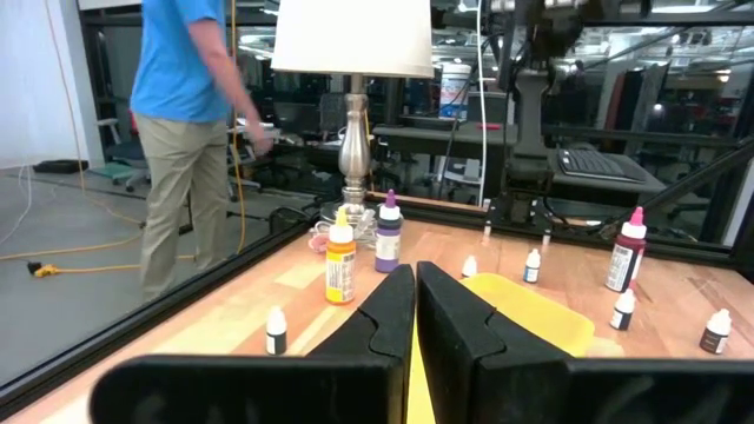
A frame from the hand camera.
Are the gripper fingertips closer than 400 millimetres to the white cap near 276,319?
Yep.

